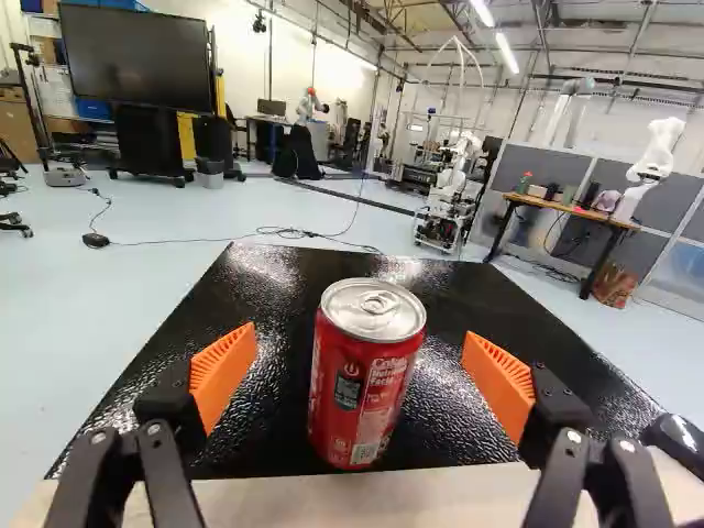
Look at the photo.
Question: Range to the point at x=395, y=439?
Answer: 19cm.

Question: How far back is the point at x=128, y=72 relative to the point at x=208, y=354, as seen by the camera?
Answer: 261cm.

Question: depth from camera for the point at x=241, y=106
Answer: 599cm.

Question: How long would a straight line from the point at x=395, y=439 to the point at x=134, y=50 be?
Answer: 429cm.

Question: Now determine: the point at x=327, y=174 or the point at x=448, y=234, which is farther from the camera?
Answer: The point at x=327, y=174.

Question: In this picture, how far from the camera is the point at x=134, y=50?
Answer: 266cm.

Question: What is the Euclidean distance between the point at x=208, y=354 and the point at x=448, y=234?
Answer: 291cm.

